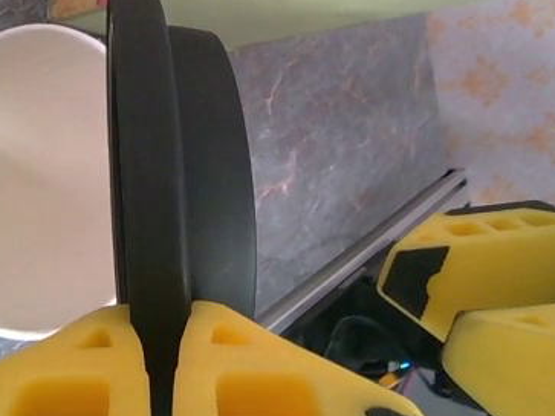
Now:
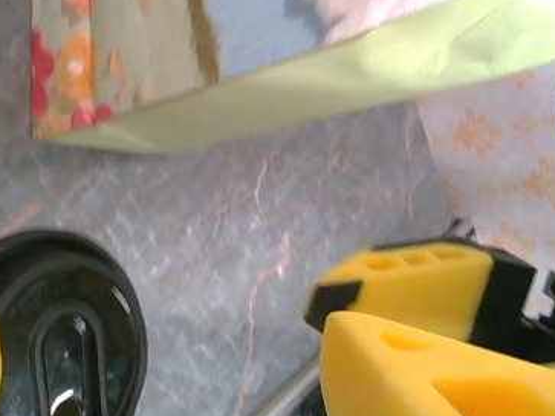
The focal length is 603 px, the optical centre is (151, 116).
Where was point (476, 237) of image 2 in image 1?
[468, 189]
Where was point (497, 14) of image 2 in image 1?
out of view
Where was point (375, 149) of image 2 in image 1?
[386, 80]
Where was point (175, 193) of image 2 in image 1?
hidden
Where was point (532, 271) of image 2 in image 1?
moved
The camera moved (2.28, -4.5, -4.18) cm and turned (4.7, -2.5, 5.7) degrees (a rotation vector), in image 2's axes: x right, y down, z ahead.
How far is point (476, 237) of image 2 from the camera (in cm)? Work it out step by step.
Match in image 1: (468, 189)
Lens distortion: small
Corrected for the turn = (468, 189) rotated by (-4.7, 2.5, -5.7) degrees = (515, 208)
Parallax in x = 515 − 476 = 39 px
Pixels from centre = 515 − 151 = 364 px
Depth = (focal length × move right − pixels from centre × move ahead) / parallax = (603 × 2.28 − 364 × (-4.18)) / 39 = (1374.84 − (-1521.52)) / 39 = 2896.36 / 39 = 74.3 cm
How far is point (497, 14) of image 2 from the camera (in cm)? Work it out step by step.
Match in image 1: out of view, so can't triangulate
Depth ≈ 21.0 cm
